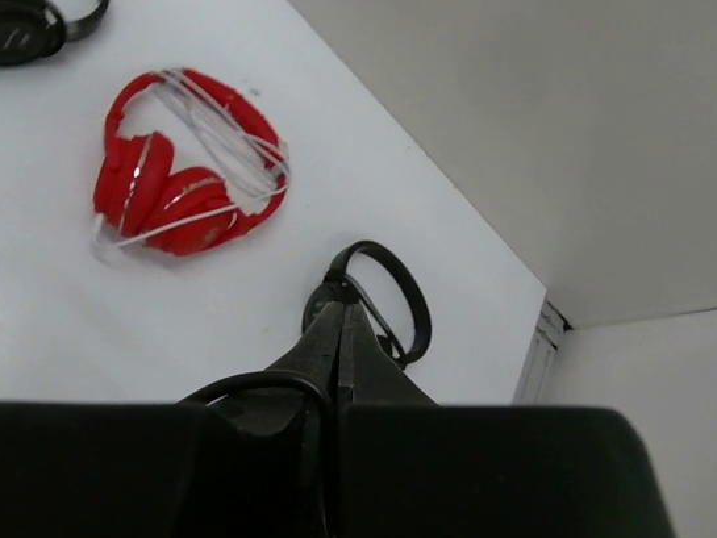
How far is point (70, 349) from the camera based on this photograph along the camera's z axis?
1.373 feet

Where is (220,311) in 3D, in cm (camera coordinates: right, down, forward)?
(-13.2, 4.0, 49.9)

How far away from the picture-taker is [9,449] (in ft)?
0.107

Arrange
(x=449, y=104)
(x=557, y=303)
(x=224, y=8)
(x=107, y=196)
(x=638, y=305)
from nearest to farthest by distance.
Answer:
(x=107, y=196), (x=224, y=8), (x=449, y=104), (x=638, y=305), (x=557, y=303)

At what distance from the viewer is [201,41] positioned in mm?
551

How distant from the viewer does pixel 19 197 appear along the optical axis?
1.374 feet

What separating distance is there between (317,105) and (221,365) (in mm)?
331

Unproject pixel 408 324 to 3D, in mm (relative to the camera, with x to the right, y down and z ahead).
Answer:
(61, 67, 632)

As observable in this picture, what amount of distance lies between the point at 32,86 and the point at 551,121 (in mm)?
535

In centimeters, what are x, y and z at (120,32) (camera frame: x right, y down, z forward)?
(-23.5, -23.4, 49.9)

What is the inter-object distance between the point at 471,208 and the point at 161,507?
29.63 inches

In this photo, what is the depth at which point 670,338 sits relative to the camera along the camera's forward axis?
2.357ft

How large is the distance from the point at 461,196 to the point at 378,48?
0.241 metres

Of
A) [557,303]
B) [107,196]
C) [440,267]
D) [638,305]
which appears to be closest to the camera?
[107,196]

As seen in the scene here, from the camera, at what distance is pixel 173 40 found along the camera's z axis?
53.0 cm

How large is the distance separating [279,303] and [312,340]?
432 millimetres

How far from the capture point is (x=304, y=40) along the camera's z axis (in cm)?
63.7

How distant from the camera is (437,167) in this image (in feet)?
2.395

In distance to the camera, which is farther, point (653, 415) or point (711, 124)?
point (653, 415)

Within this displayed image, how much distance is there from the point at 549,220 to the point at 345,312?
64.2 centimetres

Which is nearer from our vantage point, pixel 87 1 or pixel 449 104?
pixel 87 1

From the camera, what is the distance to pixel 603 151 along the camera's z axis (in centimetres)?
59.6

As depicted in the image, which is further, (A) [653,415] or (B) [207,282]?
(A) [653,415]
